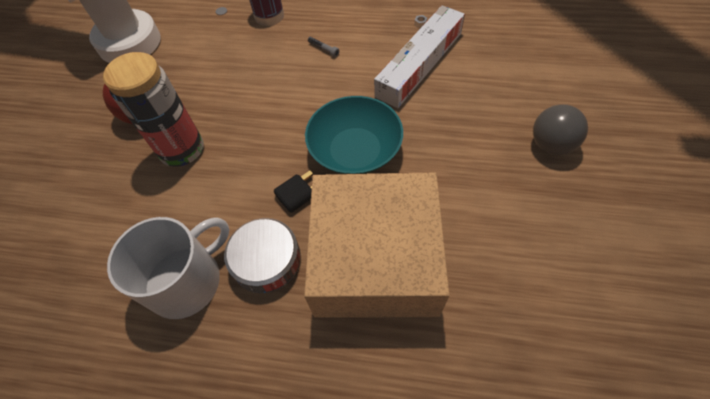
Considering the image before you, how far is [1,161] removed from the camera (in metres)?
0.620

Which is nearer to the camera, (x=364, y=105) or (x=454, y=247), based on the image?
(x=454, y=247)

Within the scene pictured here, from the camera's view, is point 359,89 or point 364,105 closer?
point 364,105

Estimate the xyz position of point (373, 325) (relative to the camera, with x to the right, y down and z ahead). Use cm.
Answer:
(2.1, 14.1, 47.5)

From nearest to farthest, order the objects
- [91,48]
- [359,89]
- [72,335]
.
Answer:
1. [72,335]
2. [359,89]
3. [91,48]

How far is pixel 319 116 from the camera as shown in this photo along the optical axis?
0.594m

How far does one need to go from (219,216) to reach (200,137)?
0.124 m

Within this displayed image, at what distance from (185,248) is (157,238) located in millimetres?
44

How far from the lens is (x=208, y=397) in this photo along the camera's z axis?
0.446m

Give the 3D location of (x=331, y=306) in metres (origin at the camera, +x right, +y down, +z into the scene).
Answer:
(-0.024, 0.112, 0.445)

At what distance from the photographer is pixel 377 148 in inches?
23.37

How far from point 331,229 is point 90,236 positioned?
0.332 meters

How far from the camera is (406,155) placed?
590 millimetres

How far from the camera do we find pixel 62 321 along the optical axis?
49.5 centimetres

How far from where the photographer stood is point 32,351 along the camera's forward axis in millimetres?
480

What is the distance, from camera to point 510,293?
19.15 inches

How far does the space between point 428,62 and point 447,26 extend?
7.3cm

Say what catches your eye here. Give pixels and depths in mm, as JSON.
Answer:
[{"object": "box", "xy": [375, 247], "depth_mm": 438}, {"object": "ball", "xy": [560, 129], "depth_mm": 529}, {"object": "mug", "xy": [162, 260], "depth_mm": 523}]
